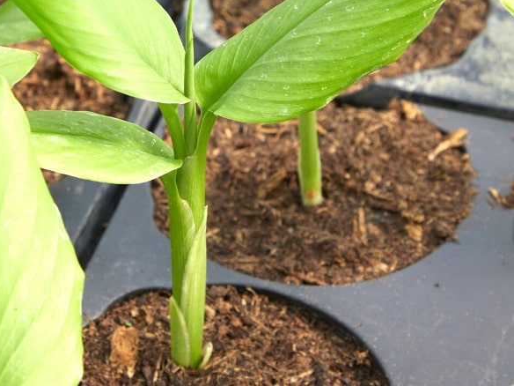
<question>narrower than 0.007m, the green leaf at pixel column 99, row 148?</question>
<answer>no</answer>
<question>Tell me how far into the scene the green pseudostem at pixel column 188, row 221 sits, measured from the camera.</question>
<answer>~0.415m</answer>
